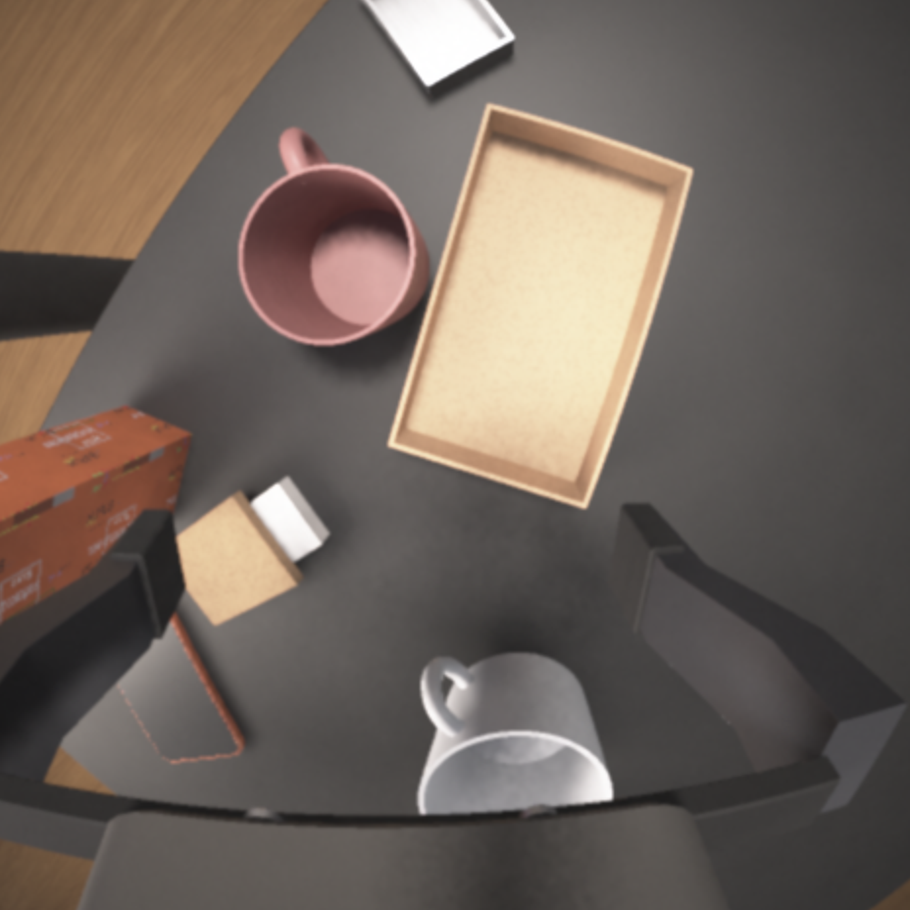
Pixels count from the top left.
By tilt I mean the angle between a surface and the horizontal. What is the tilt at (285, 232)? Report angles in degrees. 87
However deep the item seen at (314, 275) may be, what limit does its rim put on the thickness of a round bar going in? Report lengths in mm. 69
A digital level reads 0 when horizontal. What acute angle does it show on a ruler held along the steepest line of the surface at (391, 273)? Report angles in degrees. 0
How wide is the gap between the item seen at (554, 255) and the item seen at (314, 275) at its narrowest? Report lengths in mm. 6
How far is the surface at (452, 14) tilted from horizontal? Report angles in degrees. 0
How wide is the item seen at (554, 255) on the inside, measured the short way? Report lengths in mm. 95
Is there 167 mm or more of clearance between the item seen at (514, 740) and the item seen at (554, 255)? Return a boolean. False
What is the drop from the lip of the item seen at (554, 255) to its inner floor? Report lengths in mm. 38
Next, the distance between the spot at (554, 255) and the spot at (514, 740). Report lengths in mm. 288
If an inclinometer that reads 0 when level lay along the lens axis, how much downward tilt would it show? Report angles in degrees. 76
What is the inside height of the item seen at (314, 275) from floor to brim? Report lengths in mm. 84
